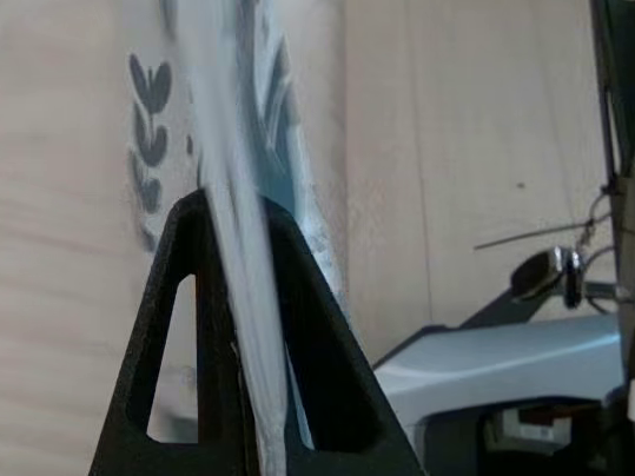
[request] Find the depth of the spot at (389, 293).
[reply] 104.8 cm or so.
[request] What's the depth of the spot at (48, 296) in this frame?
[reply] Roughly 22.5 cm from the viewpoint.
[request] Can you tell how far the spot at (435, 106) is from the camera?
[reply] 120.8 cm from the camera.
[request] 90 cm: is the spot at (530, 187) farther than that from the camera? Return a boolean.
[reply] True
